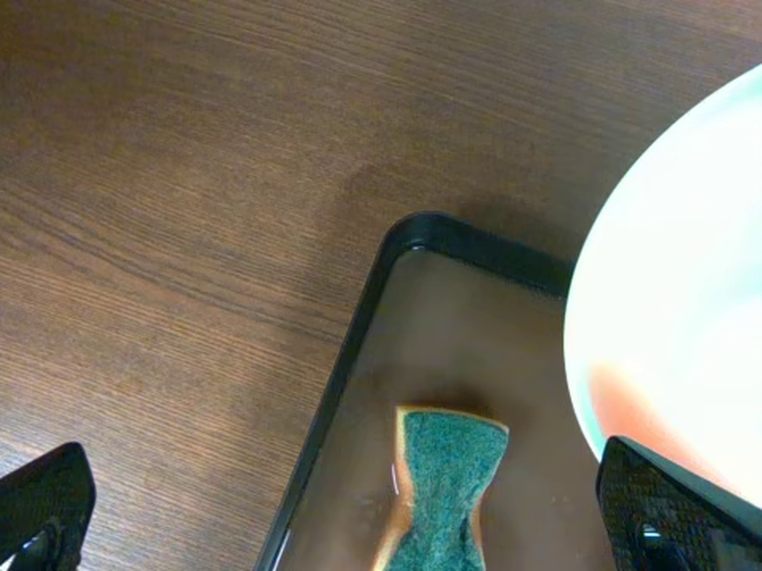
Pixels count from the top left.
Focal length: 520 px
Q: Estimate the distance between the camera and the sponge.
A: About 24.5 cm
Q: The sponge on the left side of the tool?
A: No
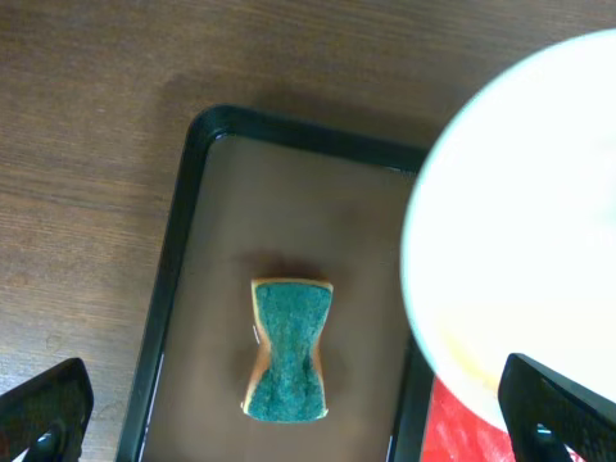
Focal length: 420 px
Q: Estimate the distance between the camera and the sponge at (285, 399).
A: About 26.6 cm
Q: The narrow black tray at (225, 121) on the left side of the tool?
A: Yes
